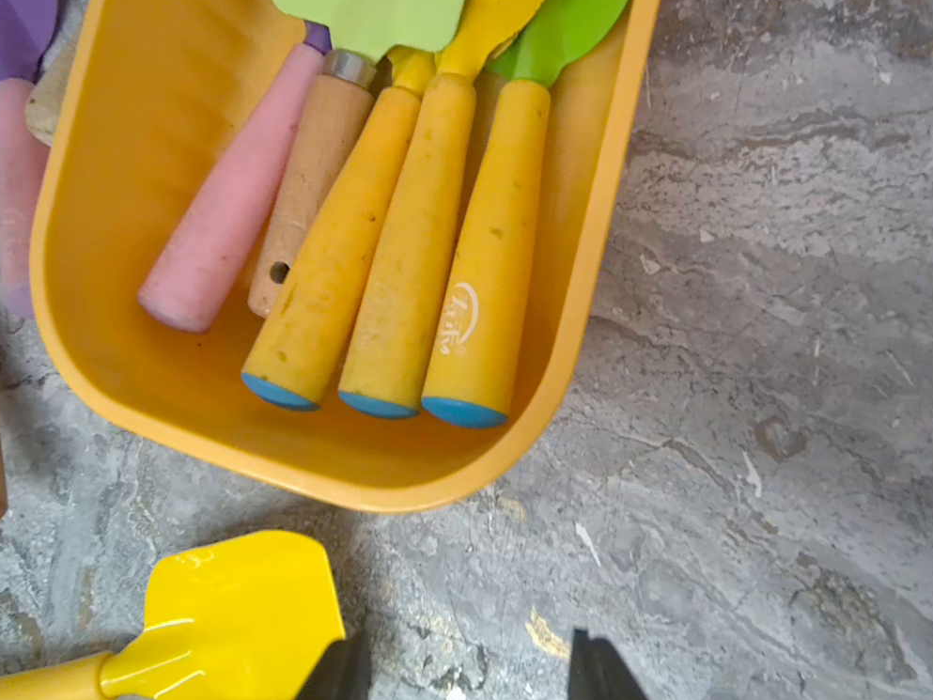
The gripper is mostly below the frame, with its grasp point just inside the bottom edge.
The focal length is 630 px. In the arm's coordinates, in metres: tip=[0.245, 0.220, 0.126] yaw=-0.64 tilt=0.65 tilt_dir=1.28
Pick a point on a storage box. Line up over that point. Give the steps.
Storage box: pixel (188, 40)
Spot straight below the gripper: (567, 530)
Error right in the picture ≈ -0.121 m
Error up in the picture ≈ 0.151 m
Picture right, in the arm's axes = (cos(yaw), sin(yaw)) = (cos(-0.64), sin(-0.64)) = (0.802, -0.597)
Picture up, in the arm's axes = (-sin(yaw), cos(yaw)) = (0.597, 0.802)
Move = error right × picture right + error up × picture up = -0.121 × (0.802, -0.597) + 0.151 × (0.597, 0.802) = (-0.007, 0.193) m
New position = tip + move = (0.245, 0.220) + (-0.007, 0.193) = (0.238, 0.413) m
Distance to move = √((-0.007)² + 0.193²) = 0.193 m
Already lined up (within 0.02 m)? 0.193 ≥ 0.02, so no
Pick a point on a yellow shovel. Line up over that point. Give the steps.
Yellow shovel: pixel (244, 619)
Spot straight below the gripper: (567, 530)
Error right in the picture ≈ -0.114 m
Error up in the picture ≈ -0.033 m
Picture right, in the arm's axes = (cos(yaw), sin(yaw)) = (cos(-0.64), sin(-0.64)) = (0.802, -0.597)
Picture up, in the arm's axes = (-sin(yaw), cos(yaw)) = (0.597, 0.802)
Move = error right × picture right + error up × picture up = -0.114 × (0.802, -0.597) + (-0.033) × (0.597, 0.802) = (-0.111, 0.042) m
New position = tip + move = (0.245, 0.220) + (-0.111, 0.042) = (0.134, 0.262) m
Distance to move = √((-0.111)² + 0.042²) = 0.119 m
Already lined up (within 0.02 m)? 0.119 ≥ 0.02, so no
